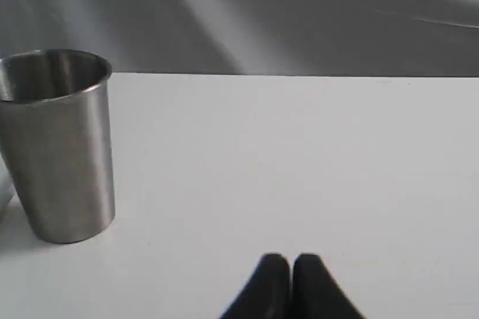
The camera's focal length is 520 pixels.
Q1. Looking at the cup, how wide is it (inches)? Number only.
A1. 3.0

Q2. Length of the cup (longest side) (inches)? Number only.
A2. 5.5

